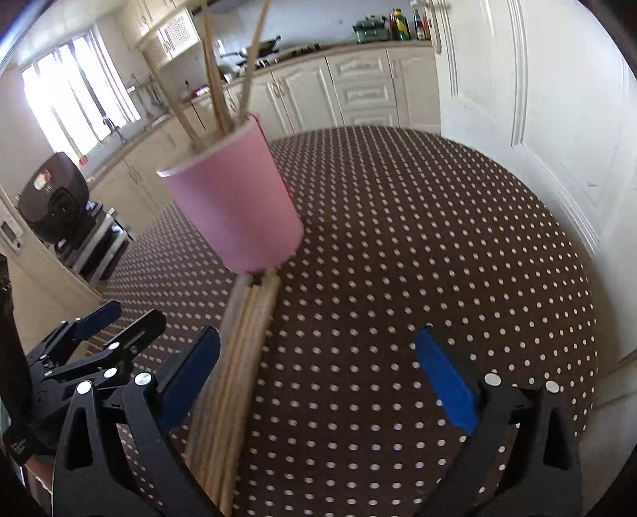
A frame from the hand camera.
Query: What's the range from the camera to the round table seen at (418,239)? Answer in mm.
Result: Roughly 161 mm from the viewpoint.
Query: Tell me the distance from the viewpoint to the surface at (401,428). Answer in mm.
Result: 94 mm.
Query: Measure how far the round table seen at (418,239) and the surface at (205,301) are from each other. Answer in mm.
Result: Looks like 167 mm.
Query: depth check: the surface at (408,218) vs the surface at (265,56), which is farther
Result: It would be the surface at (265,56).
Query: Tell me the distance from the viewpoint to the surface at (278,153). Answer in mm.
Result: About 311 mm.
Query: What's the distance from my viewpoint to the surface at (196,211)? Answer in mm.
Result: Roughly 140 mm.
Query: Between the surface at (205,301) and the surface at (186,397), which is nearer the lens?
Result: The surface at (186,397) is closer to the camera.
